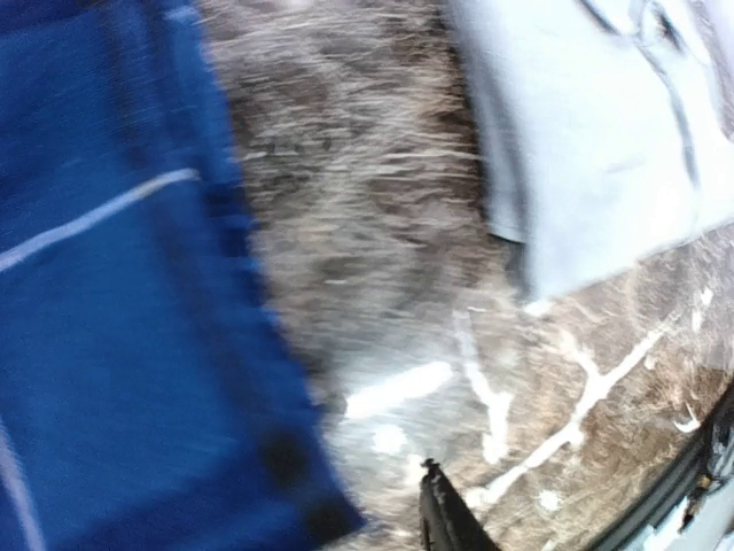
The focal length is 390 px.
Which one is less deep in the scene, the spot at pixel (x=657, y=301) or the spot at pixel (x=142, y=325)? the spot at pixel (x=142, y=325)
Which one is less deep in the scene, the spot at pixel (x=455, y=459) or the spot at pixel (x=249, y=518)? the spot at pixel (x=249, y=518)
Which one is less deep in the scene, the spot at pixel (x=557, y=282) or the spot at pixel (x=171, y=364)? the spot at pixel (x=171, y=364)
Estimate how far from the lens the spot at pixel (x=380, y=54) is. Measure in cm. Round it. 13 cm
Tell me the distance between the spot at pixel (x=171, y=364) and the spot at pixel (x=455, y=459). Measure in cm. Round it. 11 cm
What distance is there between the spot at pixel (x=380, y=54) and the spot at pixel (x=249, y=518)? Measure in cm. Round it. 17 cm
